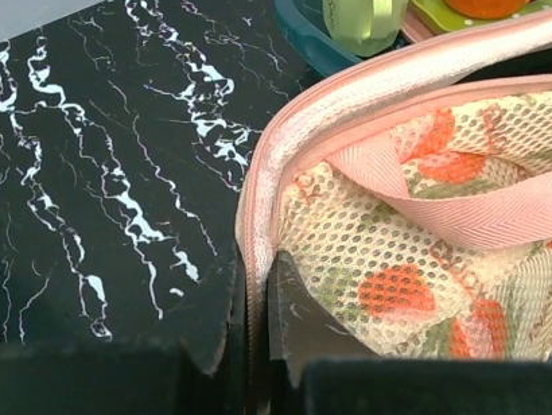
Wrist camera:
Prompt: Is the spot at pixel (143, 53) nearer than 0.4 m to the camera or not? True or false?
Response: False.

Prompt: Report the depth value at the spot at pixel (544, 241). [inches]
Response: About 6.6 in.

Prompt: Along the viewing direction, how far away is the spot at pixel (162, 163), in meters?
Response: I'd say 0.465 m.

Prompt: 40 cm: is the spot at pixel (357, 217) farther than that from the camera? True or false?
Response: False.

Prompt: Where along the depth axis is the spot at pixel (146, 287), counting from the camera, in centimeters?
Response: 40.3 cm.

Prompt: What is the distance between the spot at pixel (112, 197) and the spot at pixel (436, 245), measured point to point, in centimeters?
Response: The distance is about 34.7 cm.

